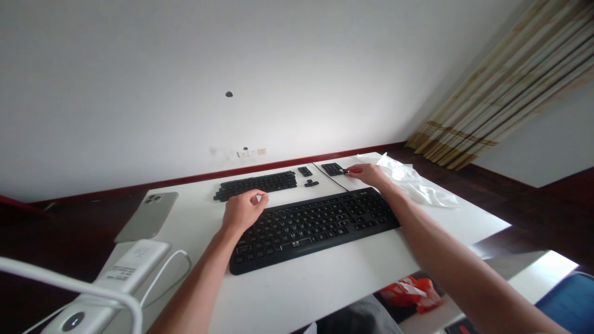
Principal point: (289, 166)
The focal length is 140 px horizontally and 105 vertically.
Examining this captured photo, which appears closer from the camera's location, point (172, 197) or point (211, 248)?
point (211, 248)

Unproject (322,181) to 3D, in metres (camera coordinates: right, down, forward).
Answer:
(0.113, 0.069, 0.486)

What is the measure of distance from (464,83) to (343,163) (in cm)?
194.0

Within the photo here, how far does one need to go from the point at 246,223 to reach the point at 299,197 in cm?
16.8

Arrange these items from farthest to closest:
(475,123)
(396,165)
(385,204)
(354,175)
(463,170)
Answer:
(463,170)
(475,123)
(396,165)
(354,175)
(385,204)

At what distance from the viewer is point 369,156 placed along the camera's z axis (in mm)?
616

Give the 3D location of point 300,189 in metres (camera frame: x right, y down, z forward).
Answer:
(0.036, 0.098, 0.450)

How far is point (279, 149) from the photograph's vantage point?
1420 millimetres

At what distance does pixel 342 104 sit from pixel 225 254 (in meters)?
1.58

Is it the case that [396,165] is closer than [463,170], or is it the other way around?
[396,165]

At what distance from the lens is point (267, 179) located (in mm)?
492

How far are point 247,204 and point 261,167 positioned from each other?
1.22 metres

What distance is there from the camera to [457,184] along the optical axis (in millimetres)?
1466

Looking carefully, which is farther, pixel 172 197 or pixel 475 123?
pixel 475 123

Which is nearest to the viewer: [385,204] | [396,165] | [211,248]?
[211,248]

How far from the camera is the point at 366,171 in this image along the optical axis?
0.44m

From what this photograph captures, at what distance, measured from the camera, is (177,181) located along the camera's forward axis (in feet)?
4.72

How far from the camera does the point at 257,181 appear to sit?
1.580 feet

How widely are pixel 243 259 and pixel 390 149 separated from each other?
242.8 cm

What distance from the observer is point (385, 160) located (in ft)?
1.82

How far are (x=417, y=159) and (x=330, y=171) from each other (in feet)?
6.75

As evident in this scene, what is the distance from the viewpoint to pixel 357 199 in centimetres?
41.0

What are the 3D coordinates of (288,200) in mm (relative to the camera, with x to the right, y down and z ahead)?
(-3, 125, 400)
